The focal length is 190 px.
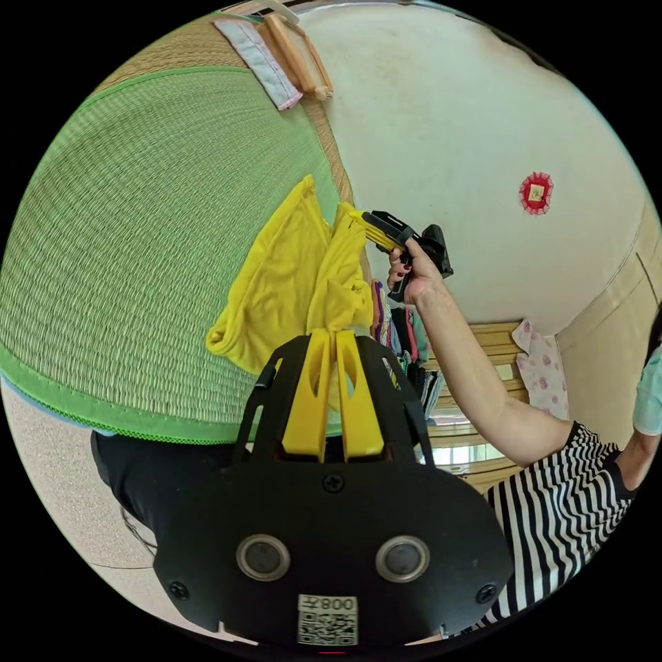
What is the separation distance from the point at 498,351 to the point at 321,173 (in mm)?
2245

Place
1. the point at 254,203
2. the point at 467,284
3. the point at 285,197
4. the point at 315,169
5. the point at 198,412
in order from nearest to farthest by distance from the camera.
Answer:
the point at 198,412
the point at 254,203
the point at 285,197
the point at 315,169
the point at 467,284

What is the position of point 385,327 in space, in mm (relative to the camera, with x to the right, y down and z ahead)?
(357, -72, 1267)

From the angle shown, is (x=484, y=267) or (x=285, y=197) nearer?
(x=285, y=197)

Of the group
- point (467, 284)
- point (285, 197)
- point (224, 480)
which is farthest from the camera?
point (467, 284)

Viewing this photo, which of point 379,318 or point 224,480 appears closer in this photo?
point 224,480

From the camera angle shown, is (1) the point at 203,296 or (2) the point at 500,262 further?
(2) the point at 500,262

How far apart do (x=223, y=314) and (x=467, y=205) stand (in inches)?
49.02

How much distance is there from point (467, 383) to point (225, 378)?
0.33m

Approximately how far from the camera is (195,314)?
13.3 cm

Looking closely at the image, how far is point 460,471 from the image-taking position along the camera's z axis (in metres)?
1.33

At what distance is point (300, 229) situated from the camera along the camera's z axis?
11.75 inches

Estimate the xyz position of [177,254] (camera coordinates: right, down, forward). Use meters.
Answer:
(-0.122, -0.066, 0.115)

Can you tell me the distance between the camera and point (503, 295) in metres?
1.36

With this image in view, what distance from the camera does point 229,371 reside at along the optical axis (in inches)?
6.37

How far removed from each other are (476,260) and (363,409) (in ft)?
5.09

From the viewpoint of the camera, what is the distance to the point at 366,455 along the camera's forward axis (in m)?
0.06

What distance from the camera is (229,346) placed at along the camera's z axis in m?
0.14

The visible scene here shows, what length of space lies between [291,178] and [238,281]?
0.28 metres

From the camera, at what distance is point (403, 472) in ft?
0.16

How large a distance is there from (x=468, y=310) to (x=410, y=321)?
716 millimetres

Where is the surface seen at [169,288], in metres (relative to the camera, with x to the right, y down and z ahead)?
(-0.121, -0.036, 0.110)

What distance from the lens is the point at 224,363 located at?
15.6cm
